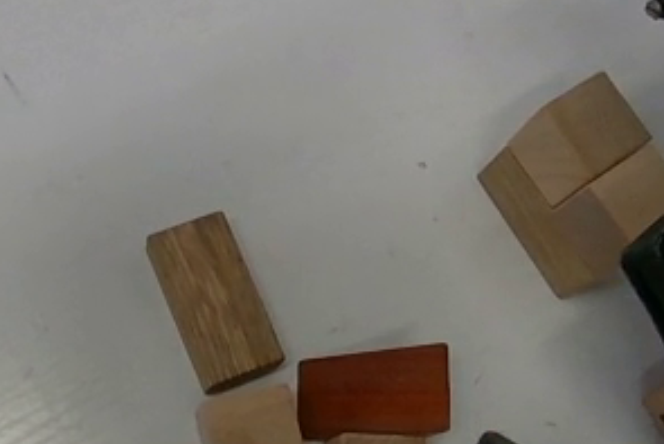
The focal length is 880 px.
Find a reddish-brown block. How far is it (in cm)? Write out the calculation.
Pixel: (392, 391)
Opposite edges: (371, 352), (375, 433)
Apparent size = sqrt((375 - 371)^2 + (433 - 352)^2) = 81 px
Actual size: about 2.8 cm
Distance = focal length * actual size / apparent size = 880 * 2.8 / 81 = 30.4 cm
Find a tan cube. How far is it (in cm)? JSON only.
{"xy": [253, 440], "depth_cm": 28.9}
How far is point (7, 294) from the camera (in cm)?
31.6
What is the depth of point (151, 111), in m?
0.34
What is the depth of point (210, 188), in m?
0.34
